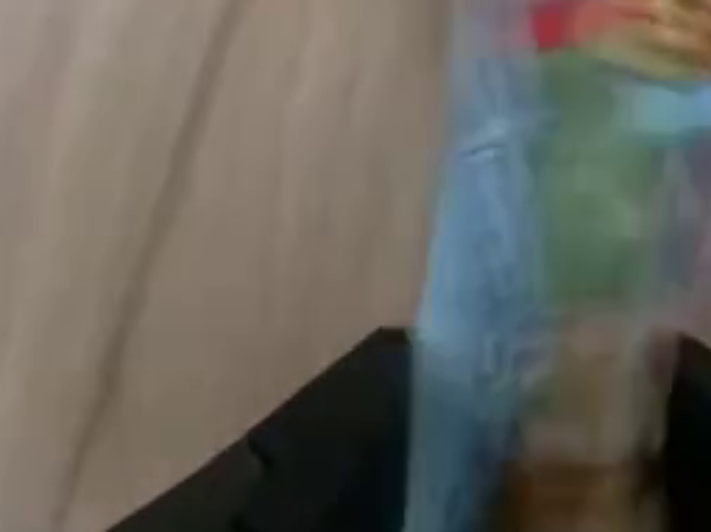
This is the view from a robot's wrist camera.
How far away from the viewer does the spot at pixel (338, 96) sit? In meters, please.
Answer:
around 0.095m
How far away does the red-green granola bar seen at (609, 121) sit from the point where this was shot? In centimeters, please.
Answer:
around 8.3cm
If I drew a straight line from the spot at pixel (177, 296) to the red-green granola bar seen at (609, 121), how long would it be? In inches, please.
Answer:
around 1.9in
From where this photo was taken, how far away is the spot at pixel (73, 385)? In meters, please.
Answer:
around 0.099m
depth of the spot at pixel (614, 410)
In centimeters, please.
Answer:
around 8.5cm
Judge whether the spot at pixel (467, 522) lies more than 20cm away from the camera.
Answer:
no
